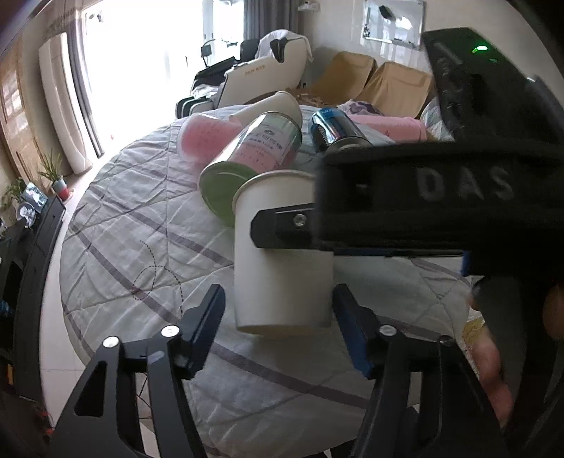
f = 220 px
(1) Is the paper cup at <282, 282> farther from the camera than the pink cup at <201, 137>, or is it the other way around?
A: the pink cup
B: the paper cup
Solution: A
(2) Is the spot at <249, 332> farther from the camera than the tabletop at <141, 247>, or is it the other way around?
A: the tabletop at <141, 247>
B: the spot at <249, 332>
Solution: A
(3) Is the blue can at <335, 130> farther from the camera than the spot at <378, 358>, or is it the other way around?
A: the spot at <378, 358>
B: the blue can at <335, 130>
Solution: B
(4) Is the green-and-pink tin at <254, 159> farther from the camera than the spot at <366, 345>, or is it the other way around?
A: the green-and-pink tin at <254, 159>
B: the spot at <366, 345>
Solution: A
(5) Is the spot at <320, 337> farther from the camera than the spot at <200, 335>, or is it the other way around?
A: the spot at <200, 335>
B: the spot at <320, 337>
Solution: B
